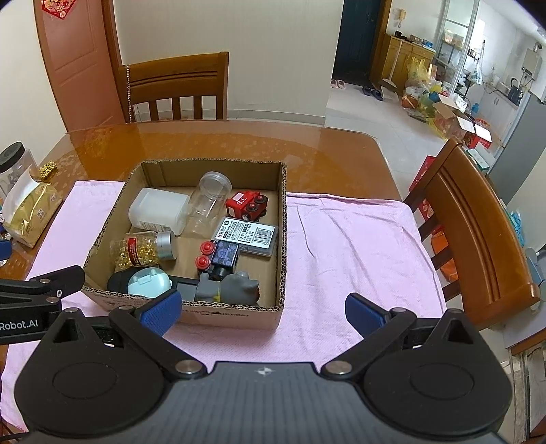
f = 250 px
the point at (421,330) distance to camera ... 77 mm
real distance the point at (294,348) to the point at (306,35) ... 2014 mm
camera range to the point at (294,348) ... 294 mm
